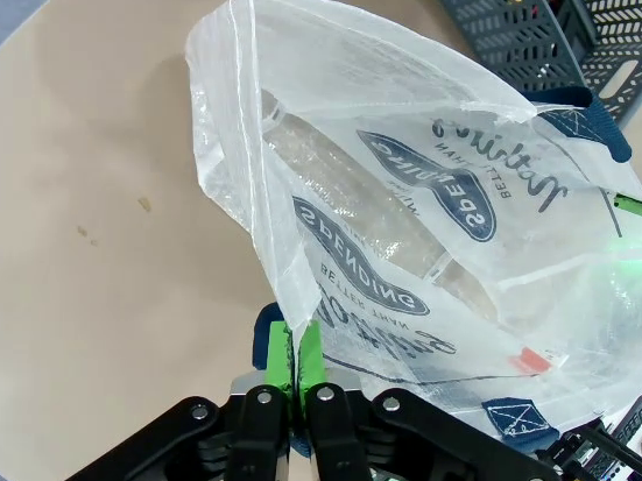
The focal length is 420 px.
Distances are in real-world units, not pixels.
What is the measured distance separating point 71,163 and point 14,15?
1.106 metres

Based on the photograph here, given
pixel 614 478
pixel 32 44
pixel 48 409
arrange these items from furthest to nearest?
pixel 614 478 > pixel 48 409 > pixel 32 44

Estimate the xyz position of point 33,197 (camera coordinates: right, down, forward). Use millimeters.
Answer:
(-238, -35, 293)

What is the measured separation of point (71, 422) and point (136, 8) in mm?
391

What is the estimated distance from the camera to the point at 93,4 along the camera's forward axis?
268 millimetres

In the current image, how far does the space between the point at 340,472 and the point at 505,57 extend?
39.4 centimetres

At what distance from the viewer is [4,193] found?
0.930 ft

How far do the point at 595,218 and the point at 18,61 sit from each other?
44.9 centimetres

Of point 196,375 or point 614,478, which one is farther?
point 614,478

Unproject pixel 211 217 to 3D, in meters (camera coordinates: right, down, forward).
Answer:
(-0.091, -0.019, 0.343)

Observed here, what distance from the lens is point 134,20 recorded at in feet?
0.927

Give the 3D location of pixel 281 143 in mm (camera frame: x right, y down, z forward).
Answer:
(-32, -79, 339)

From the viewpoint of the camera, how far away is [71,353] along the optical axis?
0.334 m

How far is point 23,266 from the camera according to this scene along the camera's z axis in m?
0.303

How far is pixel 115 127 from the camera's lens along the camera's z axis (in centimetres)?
30.1

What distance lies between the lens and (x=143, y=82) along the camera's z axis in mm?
299

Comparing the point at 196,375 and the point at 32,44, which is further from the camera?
the point at 196,375

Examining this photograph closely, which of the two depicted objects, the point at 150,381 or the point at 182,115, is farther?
the point at 150,381

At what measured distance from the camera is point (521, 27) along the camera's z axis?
0.983 ft

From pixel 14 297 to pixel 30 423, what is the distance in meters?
0.144

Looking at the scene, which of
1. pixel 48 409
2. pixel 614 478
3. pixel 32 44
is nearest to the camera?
pixel 32 44

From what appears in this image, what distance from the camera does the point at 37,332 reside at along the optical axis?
0.320m

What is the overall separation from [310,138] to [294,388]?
262 millimetres
